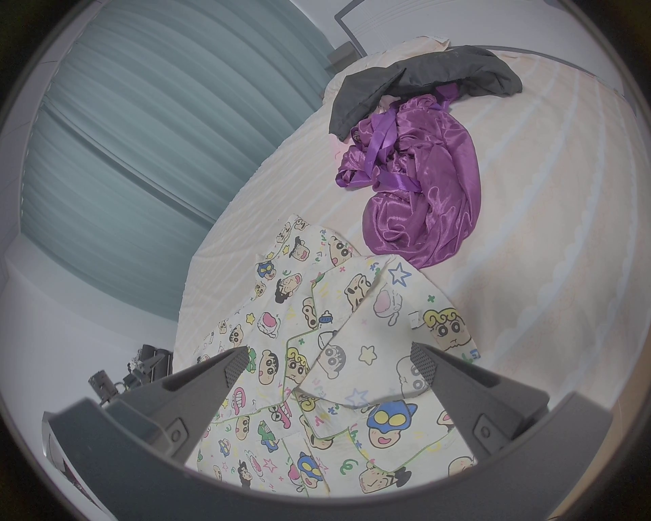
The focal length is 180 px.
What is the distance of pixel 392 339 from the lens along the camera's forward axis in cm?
16.3

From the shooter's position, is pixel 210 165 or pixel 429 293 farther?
pixel 210 165

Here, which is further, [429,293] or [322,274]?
[322,274]

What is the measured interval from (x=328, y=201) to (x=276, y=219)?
18.0 cm

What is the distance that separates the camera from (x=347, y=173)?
29.6 cm

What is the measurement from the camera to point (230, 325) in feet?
1.180

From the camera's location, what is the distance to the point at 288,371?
207 millimetres

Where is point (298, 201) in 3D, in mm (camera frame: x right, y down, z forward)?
(-68, -146, 423)

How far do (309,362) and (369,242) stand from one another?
169 mm

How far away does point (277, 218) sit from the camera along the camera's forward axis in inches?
17.99

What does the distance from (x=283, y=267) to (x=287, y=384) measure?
196mm

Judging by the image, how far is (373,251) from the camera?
20.6 cm

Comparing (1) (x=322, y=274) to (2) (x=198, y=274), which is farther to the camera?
(2) (x=198, y=274)

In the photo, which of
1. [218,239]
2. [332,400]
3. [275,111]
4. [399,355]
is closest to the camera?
[399,355]

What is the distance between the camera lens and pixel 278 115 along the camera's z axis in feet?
3.445

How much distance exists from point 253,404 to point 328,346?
182 mm

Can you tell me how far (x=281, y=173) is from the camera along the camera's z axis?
63.1 centimetres

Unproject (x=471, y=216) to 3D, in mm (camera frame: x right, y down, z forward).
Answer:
(154, -47, 150)

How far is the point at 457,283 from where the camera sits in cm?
15.0

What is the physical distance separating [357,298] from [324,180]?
0.987 feet

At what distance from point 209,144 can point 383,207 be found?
56.76 inches

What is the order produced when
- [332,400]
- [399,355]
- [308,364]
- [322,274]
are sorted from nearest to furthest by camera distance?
[399,355] → [332,400] → [308,364] → [322,274]

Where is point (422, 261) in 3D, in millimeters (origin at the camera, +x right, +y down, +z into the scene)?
(104, 1, 174)
